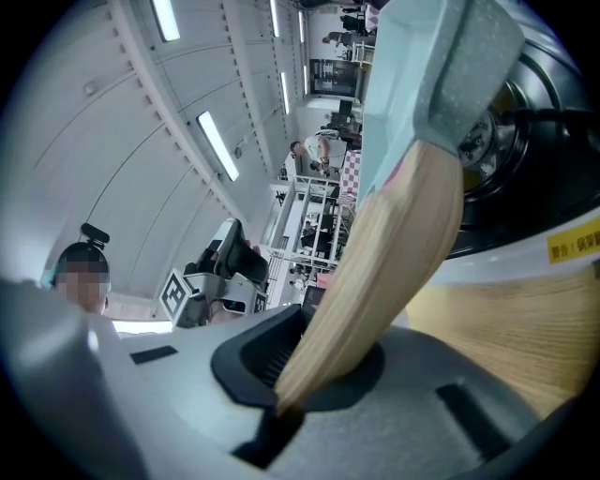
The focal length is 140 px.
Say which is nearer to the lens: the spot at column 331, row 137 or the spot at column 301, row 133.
the spot at column 331, row 137

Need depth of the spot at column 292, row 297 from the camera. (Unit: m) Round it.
around 4.4 metres

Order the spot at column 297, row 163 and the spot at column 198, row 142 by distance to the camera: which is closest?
the spot at column 198, row 142

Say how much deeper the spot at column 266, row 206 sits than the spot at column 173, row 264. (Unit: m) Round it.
around 2.9 metres

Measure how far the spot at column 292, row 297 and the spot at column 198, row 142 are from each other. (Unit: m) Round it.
around 4.6 metres

